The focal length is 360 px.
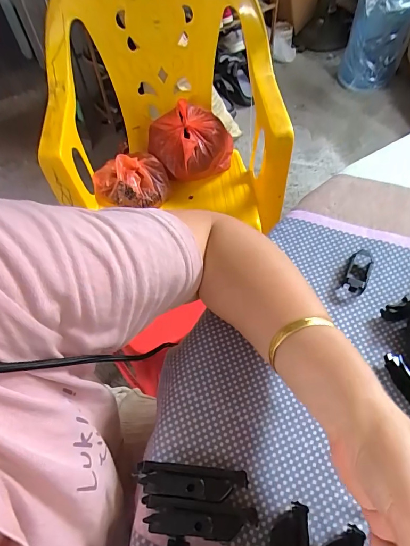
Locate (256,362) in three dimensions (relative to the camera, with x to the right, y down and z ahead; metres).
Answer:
(0.045, 0.080, 0.310)

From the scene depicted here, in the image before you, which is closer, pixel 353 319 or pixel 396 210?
pixel 353 319

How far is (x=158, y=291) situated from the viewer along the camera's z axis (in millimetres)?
276

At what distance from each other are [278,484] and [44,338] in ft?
0.640

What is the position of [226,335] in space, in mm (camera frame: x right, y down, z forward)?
(19, 58, 328)

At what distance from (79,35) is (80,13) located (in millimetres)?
924

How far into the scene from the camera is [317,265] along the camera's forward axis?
0.372 m

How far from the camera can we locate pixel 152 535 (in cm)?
24.1

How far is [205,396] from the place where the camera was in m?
0.297

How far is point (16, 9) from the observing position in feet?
6.528

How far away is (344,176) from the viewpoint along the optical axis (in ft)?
1.421

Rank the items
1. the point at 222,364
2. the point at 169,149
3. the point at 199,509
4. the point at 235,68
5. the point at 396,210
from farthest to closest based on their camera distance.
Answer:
the point at 235,68, the point at 169,149, the point at 396,210, the point at 222,364, the point at 199,509

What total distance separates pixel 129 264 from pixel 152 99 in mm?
1055

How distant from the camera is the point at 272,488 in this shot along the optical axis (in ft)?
0.827

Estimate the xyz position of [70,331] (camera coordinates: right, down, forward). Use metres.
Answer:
(-0.089, 0.040, 0.241)

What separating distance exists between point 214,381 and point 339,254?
18.7cm

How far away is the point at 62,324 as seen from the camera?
0.768 ft

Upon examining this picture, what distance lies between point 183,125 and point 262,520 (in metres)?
0.992

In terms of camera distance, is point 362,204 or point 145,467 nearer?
point 145,467

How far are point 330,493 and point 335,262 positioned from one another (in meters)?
0.215

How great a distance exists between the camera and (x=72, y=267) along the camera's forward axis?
0.748 ft

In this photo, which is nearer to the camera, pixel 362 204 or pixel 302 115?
pixel 362 204

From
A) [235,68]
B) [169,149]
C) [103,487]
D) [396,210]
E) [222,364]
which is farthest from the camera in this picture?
[235,68]
